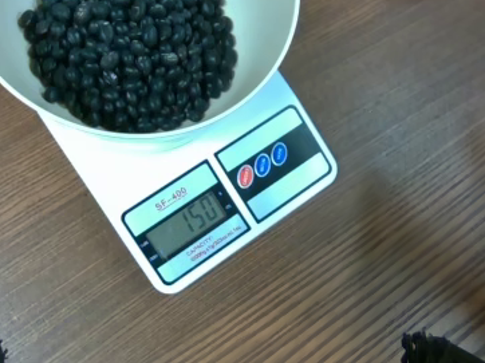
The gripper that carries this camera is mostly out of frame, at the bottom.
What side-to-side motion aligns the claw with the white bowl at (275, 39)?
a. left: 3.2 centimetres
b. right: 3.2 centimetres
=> b
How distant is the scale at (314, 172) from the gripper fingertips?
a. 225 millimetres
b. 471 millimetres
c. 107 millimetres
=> a
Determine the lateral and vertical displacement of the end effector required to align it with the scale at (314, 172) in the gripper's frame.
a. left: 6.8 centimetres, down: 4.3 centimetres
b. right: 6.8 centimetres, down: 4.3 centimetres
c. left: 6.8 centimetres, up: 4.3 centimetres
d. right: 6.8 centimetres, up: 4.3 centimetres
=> b
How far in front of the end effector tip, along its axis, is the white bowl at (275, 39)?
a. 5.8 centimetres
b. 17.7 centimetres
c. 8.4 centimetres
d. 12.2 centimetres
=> b
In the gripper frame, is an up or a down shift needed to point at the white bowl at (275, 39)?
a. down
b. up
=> b
